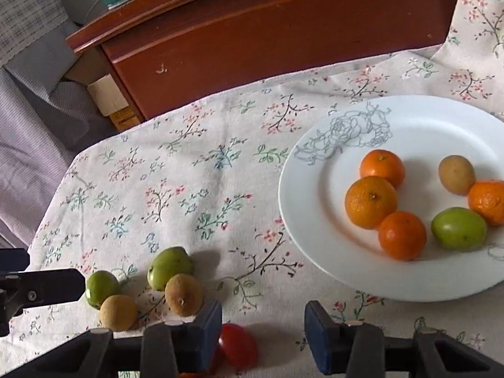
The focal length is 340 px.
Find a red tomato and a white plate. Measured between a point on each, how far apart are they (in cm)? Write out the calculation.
Red tomato: at (238, 345), depth ~ 19.0 cm
White plate: at (471, 287), depth ~ 16.4 cm
Difference across the image ~ 13.6 cm
Depth difference = 19.0 - 16.4 = 2.6 cm
Distance = sqrt(difference across the image**2 + depth difference**2) = sqrt(13.6**2 + 2.6**2) = 13.8 cm
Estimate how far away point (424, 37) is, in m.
0.311
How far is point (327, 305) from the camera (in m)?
0.201
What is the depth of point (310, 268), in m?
0.226
